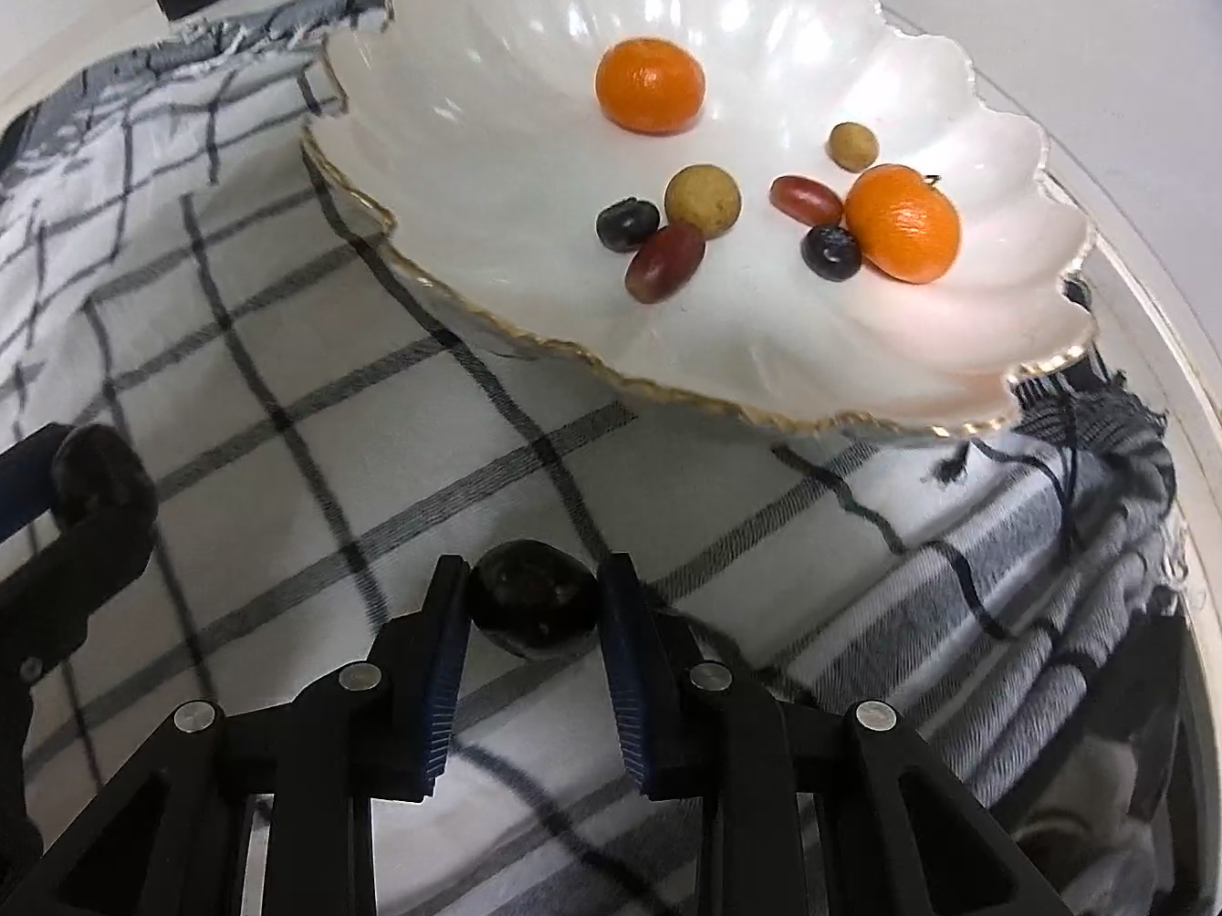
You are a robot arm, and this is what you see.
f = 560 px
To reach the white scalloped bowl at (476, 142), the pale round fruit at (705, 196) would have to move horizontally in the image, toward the left.
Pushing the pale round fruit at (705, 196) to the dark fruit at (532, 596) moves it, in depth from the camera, closer
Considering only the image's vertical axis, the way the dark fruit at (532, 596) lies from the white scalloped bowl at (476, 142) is down.
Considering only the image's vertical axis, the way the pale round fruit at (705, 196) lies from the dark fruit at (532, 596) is up.
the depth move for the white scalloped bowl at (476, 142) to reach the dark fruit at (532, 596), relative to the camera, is closer
